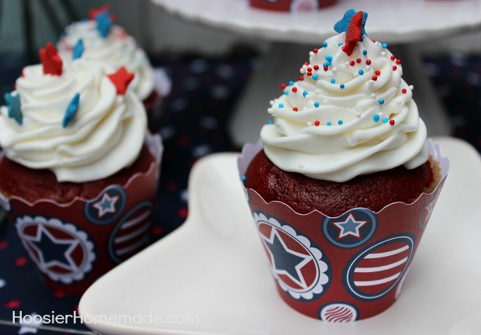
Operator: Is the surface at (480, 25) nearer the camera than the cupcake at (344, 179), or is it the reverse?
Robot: The cupcake at (344, 179).
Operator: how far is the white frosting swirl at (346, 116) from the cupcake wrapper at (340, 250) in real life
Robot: 4.5 centimetres.
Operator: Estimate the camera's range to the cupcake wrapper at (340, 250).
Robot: 30.4 centimetres.
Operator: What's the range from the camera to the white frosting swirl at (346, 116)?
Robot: 29.9 centimetres.
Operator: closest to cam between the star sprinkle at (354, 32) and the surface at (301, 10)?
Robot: The star sprinkle at (354, 32).
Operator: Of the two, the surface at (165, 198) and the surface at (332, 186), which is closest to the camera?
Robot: The surface at (332, 186).
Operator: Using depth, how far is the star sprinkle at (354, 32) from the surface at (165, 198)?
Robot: 17.8 centimetres.
